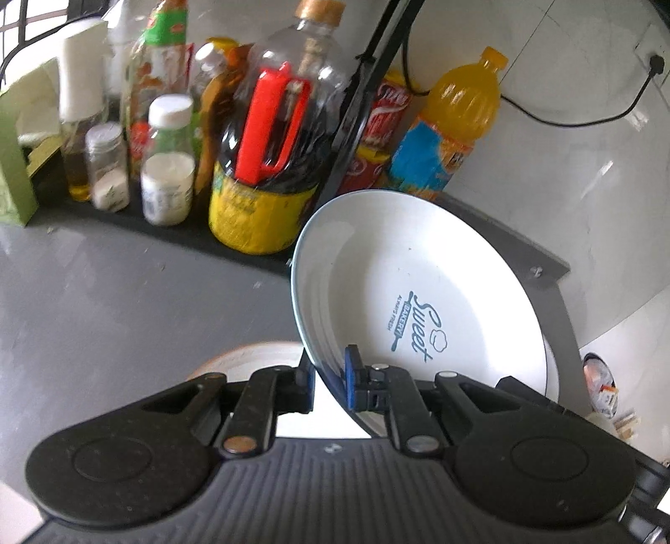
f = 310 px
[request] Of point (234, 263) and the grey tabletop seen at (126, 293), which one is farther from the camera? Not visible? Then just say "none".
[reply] Point (234, 263).
